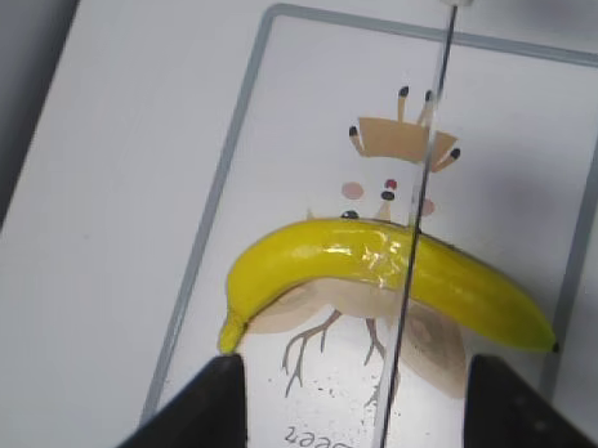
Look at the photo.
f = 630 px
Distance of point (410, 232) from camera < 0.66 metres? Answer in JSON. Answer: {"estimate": true}
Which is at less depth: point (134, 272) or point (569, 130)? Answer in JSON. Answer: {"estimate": "point (569, 130)"}
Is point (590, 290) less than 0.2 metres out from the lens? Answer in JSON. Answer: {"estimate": false}
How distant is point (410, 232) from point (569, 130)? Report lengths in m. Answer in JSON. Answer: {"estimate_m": 0.10}
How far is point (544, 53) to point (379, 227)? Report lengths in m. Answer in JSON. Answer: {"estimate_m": 0.14}
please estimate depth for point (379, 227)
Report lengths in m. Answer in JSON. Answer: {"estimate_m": 0.35}
